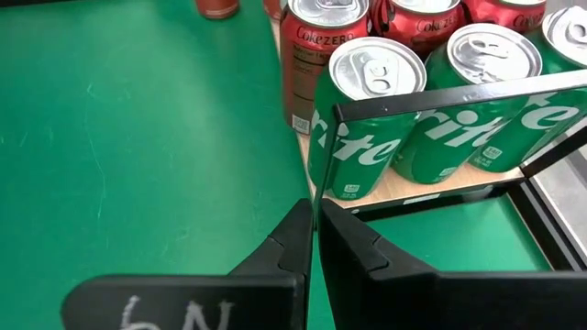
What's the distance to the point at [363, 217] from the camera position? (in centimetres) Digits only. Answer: 29.1
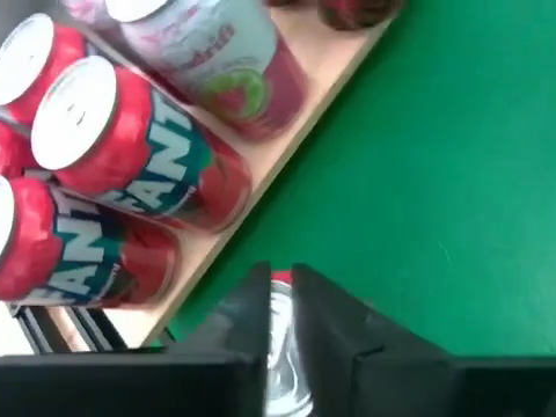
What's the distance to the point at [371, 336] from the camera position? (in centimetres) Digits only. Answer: 6.5
